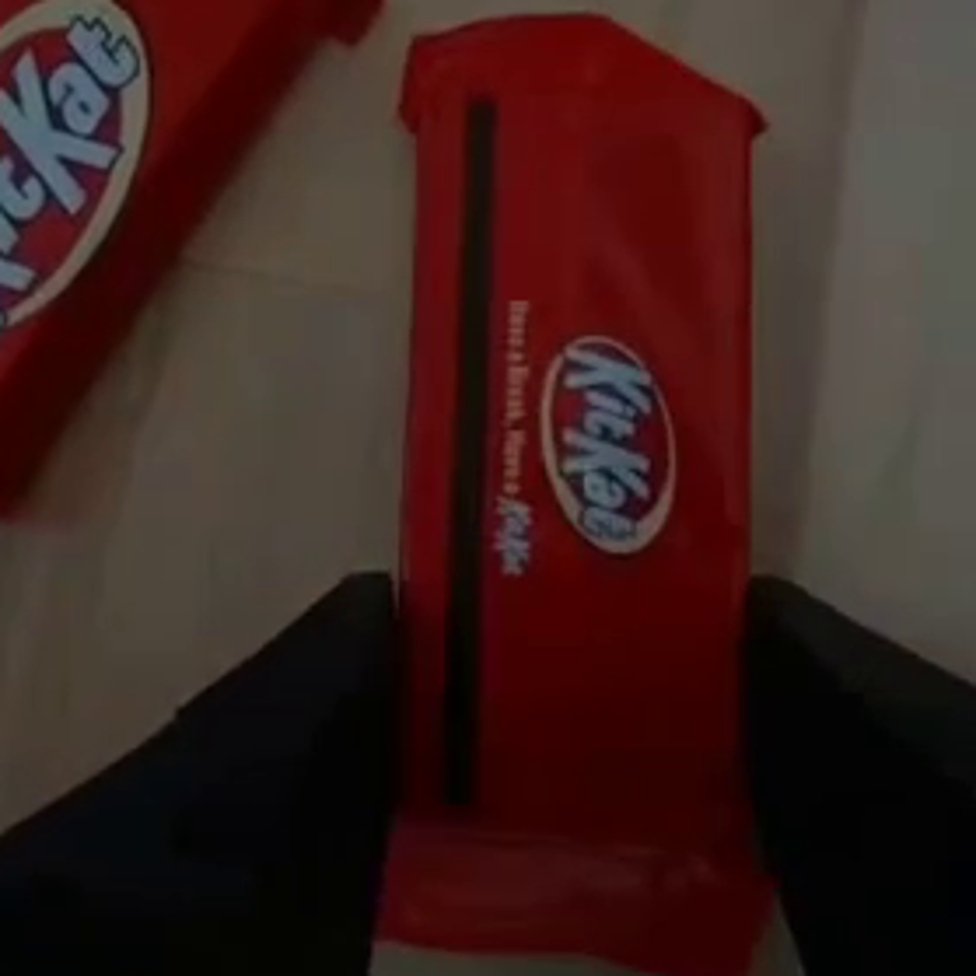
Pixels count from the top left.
- Along its longest axis, how long is the red candy bar seen at (x=578, y=851), in mm?
- Approximately 78 mm.
- Give me the width of the red candy bar seen at (x=578, y=851), please. [mm]
- Approximately 28 mm.
